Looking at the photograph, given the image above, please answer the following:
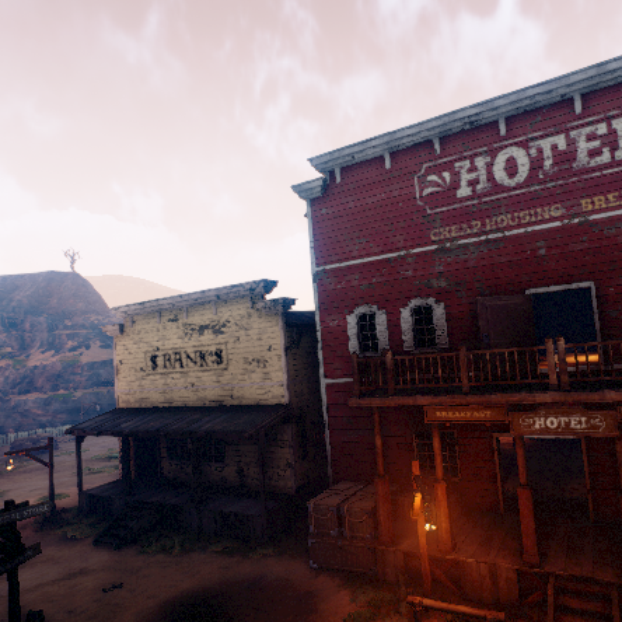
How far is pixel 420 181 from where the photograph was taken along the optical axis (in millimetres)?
14026

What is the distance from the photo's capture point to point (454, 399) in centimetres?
998

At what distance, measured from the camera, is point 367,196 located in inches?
595

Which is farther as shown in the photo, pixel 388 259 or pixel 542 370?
pixel 388 259

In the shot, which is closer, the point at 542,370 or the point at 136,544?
the point at 542,370

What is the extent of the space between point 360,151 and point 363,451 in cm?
1011

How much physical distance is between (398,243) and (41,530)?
58.9 ft

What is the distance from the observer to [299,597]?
11.3 m

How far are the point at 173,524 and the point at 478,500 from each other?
436 inches

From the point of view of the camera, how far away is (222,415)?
17.1 m

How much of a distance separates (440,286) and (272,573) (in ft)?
31.7

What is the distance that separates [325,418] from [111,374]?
44224 mm

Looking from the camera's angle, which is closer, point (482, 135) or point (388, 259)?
point (482, 135)

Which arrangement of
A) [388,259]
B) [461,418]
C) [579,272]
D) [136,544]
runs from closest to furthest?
1. [461,418]
2. [579,272]
3. [388,259]
4. [136,544]

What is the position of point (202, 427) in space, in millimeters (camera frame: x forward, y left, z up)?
(16107, 3679, -4078)

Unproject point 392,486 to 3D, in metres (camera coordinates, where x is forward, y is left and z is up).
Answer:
(13.40, -2.54, -5.36)

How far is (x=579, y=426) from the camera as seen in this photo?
851cm

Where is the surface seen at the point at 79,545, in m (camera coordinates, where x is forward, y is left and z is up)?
(16.84, 8.07, -8.31)

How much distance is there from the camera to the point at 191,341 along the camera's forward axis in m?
19.6

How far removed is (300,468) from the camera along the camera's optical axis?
1674cm

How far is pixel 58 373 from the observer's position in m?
52.1

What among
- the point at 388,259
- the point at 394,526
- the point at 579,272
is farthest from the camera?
the point at 388,259

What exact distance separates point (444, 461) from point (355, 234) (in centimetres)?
1031
